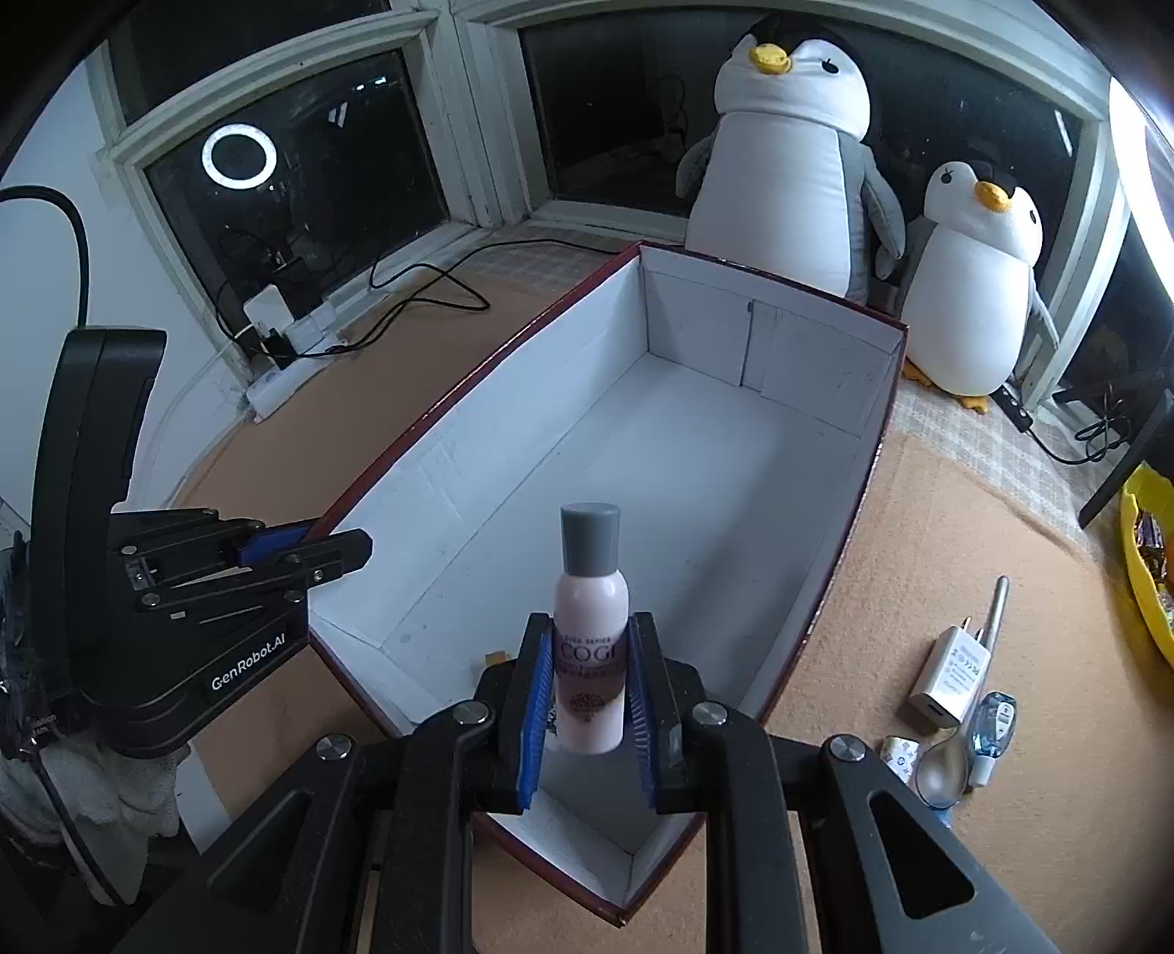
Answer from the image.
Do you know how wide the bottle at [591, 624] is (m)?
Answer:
0.018 metres
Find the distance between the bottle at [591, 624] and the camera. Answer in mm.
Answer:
109 millimetres
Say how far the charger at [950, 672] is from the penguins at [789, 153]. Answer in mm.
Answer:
361 millimetres
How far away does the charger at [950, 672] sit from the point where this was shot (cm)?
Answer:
17.2 centimetres
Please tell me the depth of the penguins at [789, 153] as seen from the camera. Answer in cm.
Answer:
23.5 centimetres
